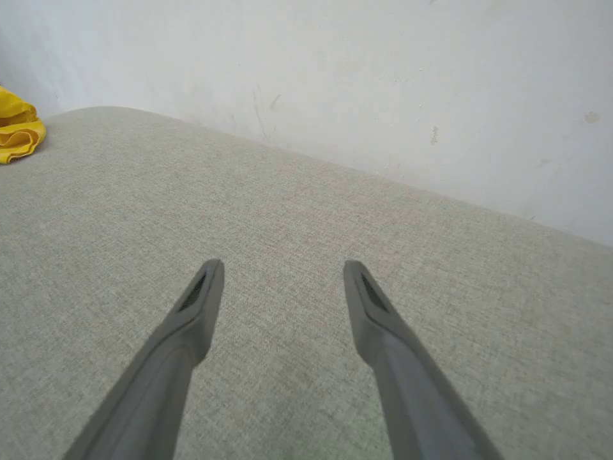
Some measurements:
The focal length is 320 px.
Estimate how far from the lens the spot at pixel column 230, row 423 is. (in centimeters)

Somewhere near 10.9 centimeters.

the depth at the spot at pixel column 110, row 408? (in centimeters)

It's about 5.6 centimeters away.

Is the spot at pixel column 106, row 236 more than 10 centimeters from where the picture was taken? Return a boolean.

True

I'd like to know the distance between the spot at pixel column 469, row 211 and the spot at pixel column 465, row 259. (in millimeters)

Just about 64 millimeters.

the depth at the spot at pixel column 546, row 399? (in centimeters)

I'd say 12.2 centimeters.

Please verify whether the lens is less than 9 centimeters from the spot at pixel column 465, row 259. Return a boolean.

False

